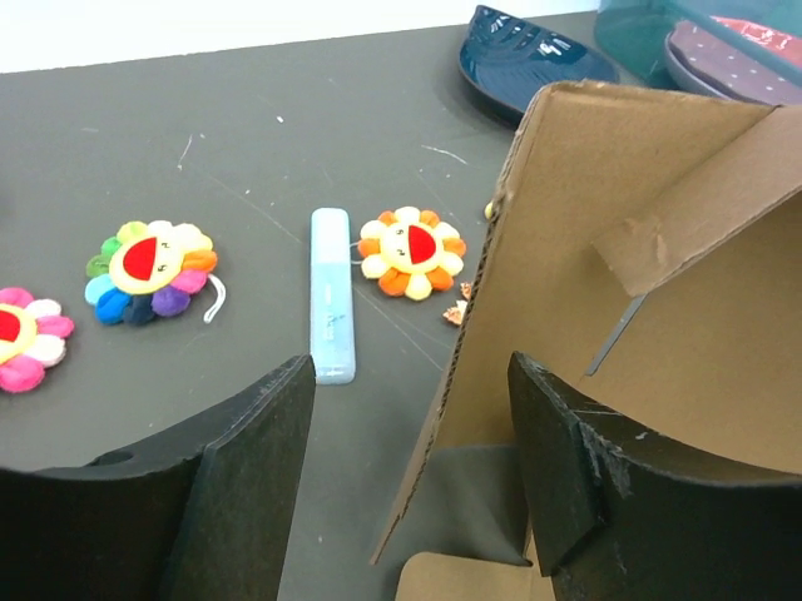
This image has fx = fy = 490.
**Is the light blue marker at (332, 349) on the gripper's line, within 5 centimeters?
Options: No | Yes**
No

**how far is the paper box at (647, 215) in front of gripper along the direction its pointing
Options: 0.7 centimeters | 2.7 centimeters | 5.4 centimeters | 1.4 centimeters**
2.7 centimeters

**distance left right from fingers to the paper box?
Options: 6.7 centimeters to the right | 6.7 centimeters to the left**
6.7 centimeters to the right

**Advance the TCP 3 centimeters along its approach direction: would it remain short of the light blue marker?
Options: Yes | No**
Yes

